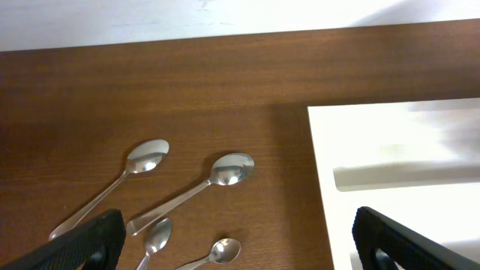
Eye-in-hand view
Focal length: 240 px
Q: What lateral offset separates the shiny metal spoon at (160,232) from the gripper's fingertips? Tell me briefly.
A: Estimate: 4.0 inches left.
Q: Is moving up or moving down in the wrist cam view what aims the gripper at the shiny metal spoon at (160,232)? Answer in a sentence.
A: Move down in the image.
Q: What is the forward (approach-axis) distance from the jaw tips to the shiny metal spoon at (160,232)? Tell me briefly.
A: Something like 6.0 inches.
